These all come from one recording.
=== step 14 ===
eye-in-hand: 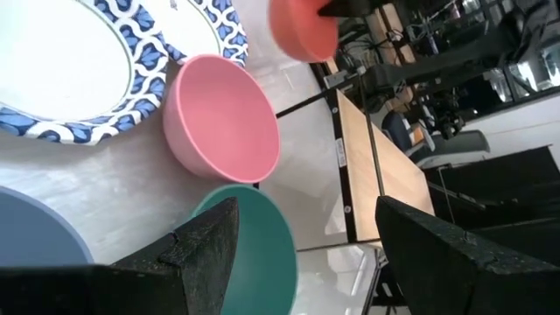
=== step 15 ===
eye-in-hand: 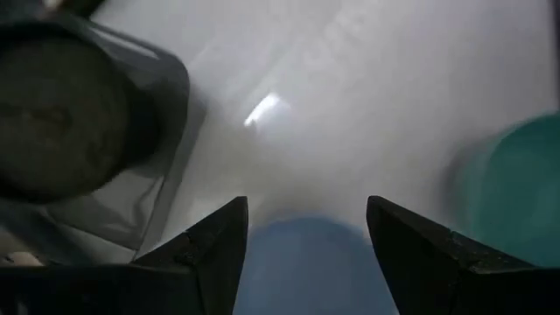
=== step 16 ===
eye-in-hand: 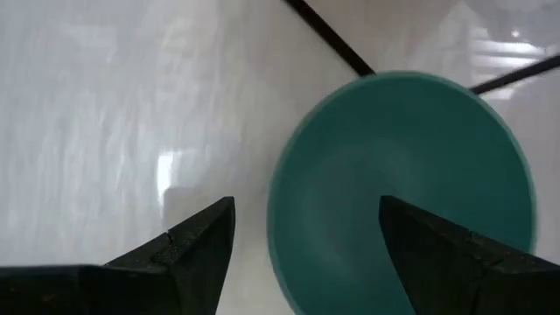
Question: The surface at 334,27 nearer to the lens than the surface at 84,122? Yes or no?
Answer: No

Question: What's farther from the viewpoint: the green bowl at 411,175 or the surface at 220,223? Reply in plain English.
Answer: The green bowl at 411,175 is the more distant one.

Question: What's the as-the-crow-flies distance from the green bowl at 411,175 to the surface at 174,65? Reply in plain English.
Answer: Around 189 millimetres.

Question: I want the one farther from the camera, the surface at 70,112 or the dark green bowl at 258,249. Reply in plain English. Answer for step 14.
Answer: The dark green bowl at 258,249 is farther.

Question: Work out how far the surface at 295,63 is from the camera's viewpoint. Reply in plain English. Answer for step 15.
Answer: Roughly 296 millimetres.

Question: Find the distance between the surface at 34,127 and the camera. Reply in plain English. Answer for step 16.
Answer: Maybe 178 millimetres.

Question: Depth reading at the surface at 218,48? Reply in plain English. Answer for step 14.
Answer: That's 461 millimetres.

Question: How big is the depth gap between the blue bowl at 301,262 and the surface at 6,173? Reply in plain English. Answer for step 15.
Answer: That's about 110 millimetres.

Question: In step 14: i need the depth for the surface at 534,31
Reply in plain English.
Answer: The depth is 499 millimetres.

